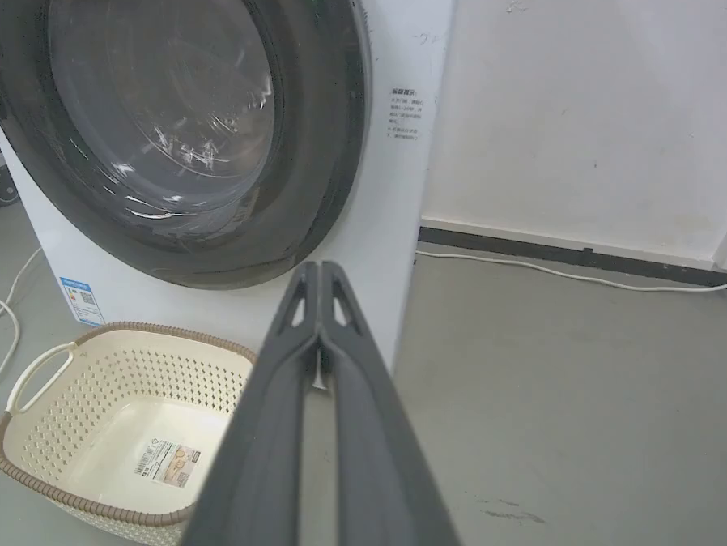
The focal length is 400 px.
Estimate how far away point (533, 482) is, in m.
0.544
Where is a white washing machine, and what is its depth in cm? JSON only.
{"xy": [209, 91], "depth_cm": 45.5}
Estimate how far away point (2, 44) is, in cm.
44.6
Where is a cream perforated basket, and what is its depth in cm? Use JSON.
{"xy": [108, 441], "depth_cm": 59.4}
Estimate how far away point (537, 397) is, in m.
0.656
